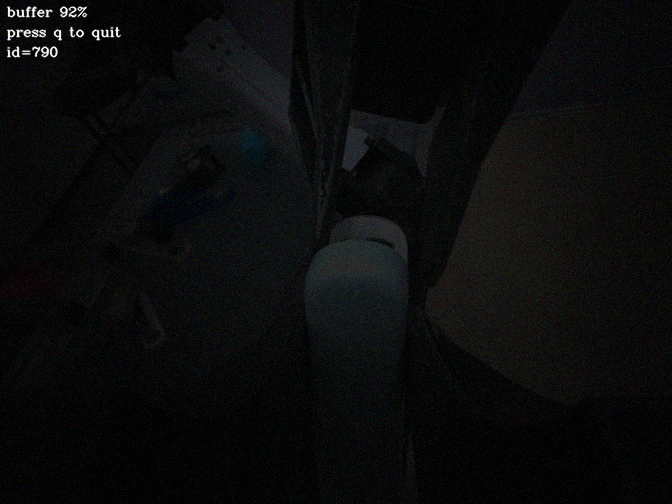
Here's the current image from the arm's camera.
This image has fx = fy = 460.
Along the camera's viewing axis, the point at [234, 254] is 0.655 m out.
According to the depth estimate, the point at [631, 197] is 0.481 m from the camera.
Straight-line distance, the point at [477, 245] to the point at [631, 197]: 0.174 m.
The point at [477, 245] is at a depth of 0.520 m.
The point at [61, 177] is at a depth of 2.725 m.
